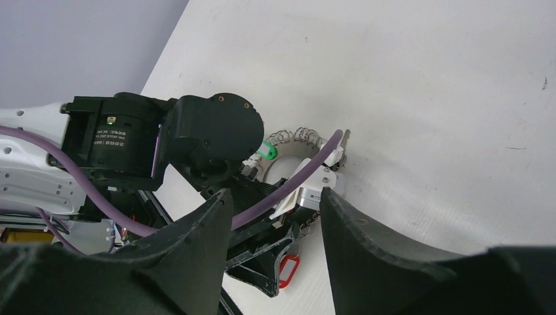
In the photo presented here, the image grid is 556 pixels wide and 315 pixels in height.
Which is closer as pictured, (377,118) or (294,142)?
(377,118)

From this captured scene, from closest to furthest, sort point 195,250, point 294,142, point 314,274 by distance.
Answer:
point 195,250 < point 314,274 < point 294,142

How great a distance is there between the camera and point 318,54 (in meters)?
0.449

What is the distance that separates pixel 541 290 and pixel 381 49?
0.407 m

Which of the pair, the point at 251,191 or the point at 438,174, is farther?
the point at 438,174

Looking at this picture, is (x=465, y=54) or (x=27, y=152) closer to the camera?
(x=27, y=152)

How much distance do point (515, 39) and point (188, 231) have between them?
0.377 m

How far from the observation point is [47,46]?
67.5cm

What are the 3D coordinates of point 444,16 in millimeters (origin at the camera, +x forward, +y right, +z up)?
(346, 205, 177)

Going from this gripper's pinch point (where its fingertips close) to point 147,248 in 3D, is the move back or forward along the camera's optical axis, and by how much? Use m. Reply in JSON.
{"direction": "back", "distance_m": 0.076}

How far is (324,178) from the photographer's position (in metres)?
0.265

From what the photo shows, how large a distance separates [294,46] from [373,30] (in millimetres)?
139

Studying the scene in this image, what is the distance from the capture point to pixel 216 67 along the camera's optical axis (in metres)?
0.611

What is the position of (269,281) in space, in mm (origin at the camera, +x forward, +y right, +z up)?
(317, -10, -136)

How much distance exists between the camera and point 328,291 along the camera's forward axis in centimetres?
33.8

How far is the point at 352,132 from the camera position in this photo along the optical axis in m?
0.377

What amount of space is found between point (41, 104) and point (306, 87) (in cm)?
70.1

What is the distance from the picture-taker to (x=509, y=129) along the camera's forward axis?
276 millimetres

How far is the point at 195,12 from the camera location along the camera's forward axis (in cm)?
74.1

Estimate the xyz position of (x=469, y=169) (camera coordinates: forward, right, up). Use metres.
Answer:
(0.287, 0.196, -0.010)

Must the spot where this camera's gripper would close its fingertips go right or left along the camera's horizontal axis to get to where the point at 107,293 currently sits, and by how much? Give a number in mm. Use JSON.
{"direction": "left", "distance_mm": 27}

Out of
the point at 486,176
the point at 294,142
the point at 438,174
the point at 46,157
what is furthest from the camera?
the point at 294,142

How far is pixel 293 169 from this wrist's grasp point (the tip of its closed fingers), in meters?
0.269

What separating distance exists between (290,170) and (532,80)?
0.950 ft

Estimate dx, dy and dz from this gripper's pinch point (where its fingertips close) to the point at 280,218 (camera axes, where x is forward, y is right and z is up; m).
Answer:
(0.125, 0.004, -0.039)

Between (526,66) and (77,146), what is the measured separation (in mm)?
429

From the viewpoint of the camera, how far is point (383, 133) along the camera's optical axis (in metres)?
0.351
